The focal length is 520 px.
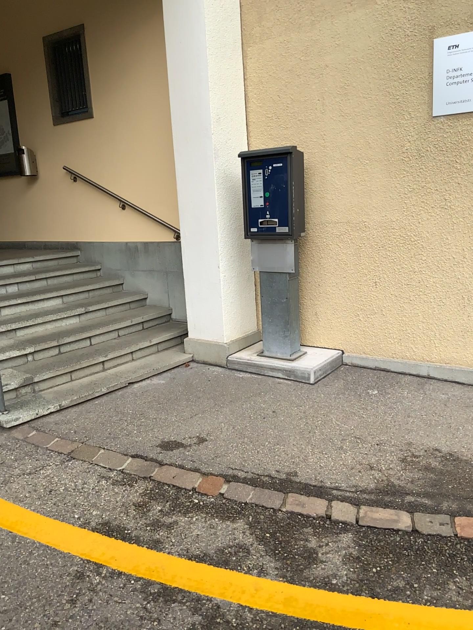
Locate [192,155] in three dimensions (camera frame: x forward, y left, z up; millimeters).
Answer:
(4258, 352, 1247)

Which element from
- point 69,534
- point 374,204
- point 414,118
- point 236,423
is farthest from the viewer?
point 374,204

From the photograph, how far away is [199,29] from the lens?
4.00m

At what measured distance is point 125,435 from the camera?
3.30 m

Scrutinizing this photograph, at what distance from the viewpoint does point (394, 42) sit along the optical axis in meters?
3.72

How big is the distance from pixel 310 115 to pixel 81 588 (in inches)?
141

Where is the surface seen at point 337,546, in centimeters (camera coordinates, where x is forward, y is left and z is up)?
(226, -44, -103)

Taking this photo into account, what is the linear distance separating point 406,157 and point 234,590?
3.10m

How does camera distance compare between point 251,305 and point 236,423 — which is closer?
point 236,423

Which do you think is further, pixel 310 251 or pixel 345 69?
pixel 310 251

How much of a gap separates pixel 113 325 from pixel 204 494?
2520 millimetres

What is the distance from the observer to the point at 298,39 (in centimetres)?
411

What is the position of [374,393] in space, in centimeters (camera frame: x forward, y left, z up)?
(378, -100, -62)

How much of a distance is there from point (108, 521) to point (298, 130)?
3.23 meters

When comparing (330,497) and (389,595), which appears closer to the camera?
(389,595)

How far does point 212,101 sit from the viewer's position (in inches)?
162

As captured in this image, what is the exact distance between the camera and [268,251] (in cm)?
413

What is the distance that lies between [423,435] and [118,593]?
194 cm

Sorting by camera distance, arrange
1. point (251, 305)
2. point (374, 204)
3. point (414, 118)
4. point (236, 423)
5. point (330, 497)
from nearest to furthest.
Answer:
point (330, 497) → point (236, 423) → point (414, 118) → point (374, 204) → point (251, 305)

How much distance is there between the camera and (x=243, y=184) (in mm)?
4219

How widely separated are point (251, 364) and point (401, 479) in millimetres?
1910

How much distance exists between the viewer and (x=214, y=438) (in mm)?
3219

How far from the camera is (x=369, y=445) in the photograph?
3049 millimetres
